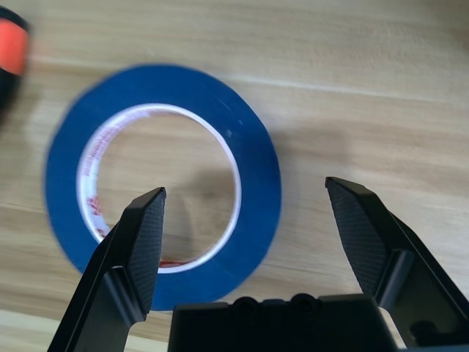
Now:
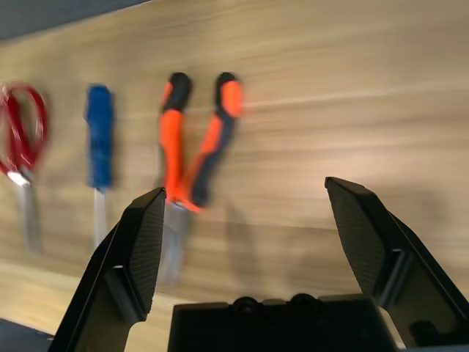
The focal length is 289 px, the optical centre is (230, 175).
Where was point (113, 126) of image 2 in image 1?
out of view
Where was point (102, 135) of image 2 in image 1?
out of view
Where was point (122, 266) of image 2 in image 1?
on the gripper
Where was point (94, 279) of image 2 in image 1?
on the gripper
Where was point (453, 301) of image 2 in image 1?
on the gripper
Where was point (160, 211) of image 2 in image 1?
on the gripper
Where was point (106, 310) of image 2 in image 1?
on the gripper
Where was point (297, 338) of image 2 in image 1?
on the gripper
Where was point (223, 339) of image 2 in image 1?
on the gripper
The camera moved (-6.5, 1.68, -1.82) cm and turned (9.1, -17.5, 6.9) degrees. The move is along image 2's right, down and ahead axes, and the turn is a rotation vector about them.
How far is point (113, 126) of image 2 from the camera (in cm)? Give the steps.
Match in image 1: out of view, so can't triangulate
Estimated depth ≈ 24.0 cm
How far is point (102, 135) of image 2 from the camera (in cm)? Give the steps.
Match in image 1: out of view, so can't triangulate
Estimated depth ≈ 23.8 cm
